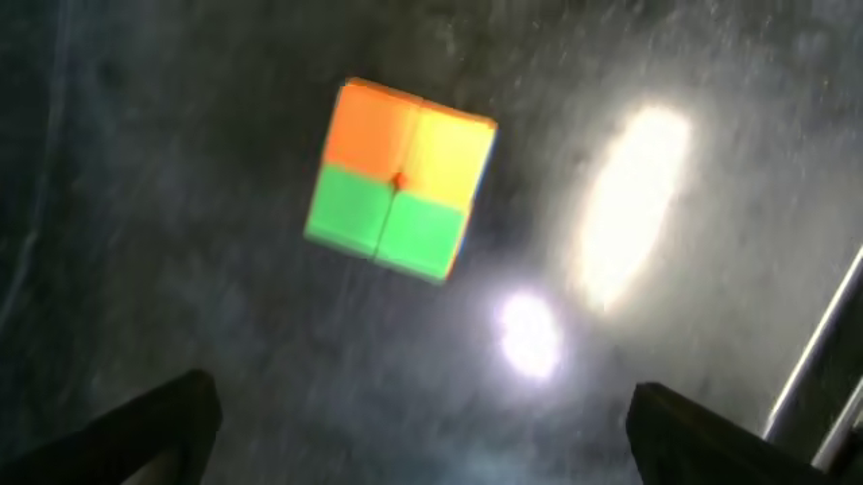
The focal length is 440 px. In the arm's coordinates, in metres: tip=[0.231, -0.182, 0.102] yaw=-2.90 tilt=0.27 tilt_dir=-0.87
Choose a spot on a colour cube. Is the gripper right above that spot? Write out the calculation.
Colour cube: at (409, 147)
Going straight down, the gripper lands at: (461, 256)
Offset right in the picture ~ -0.017 m
Offset up in the picture ~ 0.049 m
Picture right, in the arm's axes = (cos(yaw), sin(yaw)) = (cos(-2.90), sin(-2.90)) = (-0.971, -0.239)
Picture up, in the arm's axes = (-sin(yaw), cos(yaw)) = (0.239, -0.971)
Move = offset right * picture right + offset up * picture up = -0.017 * (-0.971, -0.239) + 0.049 * (0.239, -0.971) = (0.028, -0.044) m
New position = tip + move = (0.231, -0.182) + (0.028, -0.044) = (0.259, -0.226) m
Distance to move = sqrt(0.028**2 + (-0.044)**2) = 0.052 m
Lined up (within 0.02 m)? 0.052 >= 0.02, so no
